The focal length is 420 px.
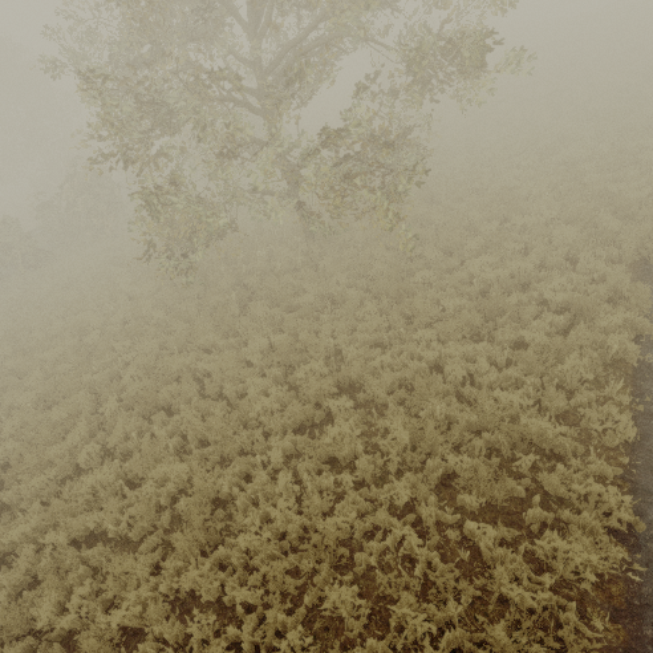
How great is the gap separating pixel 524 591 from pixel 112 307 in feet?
45.7

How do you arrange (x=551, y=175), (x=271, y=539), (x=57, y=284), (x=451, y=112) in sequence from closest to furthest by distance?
(x=271, y=539) < (x=551, y=175) < (x=57, y=284) < (x=451, y=112)

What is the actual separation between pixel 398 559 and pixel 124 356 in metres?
8.89

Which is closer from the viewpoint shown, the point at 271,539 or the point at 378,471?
the point at 271,539

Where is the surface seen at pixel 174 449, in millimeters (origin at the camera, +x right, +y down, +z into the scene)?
(-3220, 2586, 8687)

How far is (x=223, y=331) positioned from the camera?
11.3m

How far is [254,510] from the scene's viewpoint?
7135 mm

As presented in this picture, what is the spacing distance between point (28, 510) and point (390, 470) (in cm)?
689

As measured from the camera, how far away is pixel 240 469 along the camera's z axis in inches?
302

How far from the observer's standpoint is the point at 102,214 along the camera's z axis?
21.9 m

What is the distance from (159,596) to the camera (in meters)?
6.03

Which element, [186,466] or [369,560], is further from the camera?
[186,466]

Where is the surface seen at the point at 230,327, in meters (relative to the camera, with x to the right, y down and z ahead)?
(-2.70, 0.02, 11.61)

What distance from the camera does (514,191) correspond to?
13.6 meters

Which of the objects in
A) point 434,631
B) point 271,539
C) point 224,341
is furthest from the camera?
point 224,341

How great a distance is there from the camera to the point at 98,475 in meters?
7.78

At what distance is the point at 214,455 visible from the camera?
823cm

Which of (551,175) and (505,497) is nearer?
(505,497)

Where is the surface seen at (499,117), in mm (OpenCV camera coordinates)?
(7896, -9639, 20387)

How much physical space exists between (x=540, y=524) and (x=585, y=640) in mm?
1561

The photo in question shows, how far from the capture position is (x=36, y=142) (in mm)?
30989

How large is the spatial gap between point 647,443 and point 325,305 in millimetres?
7488
